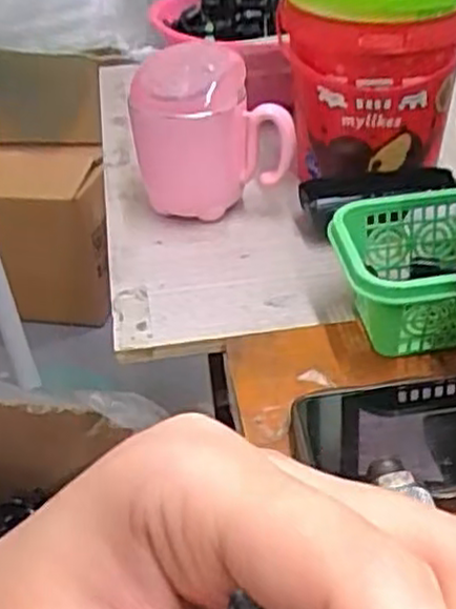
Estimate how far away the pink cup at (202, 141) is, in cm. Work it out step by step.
Opposite edges: (208, 41), (208, 221)
Real span ≈ 12.7 cm
Span in the image = 221 − 41 = 180 px
Focal length ≈ 760 px
Distance = focal length × real span / span in the image = 760 × 12.7 / 180 = 53.6 cm
